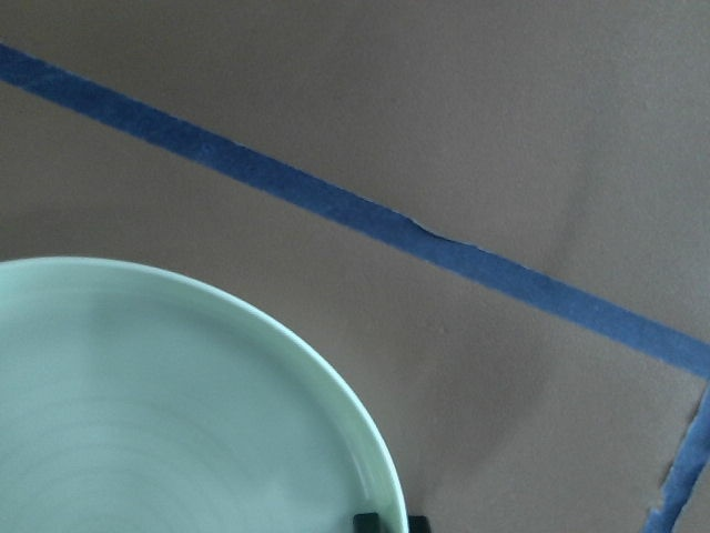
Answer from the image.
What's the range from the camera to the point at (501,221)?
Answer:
6.0 inches
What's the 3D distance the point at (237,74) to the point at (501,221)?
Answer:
3.5 inches
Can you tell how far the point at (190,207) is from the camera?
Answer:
6.1 inches
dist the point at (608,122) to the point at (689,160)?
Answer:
1.0 inches
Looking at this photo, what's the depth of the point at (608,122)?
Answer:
5.9 inches
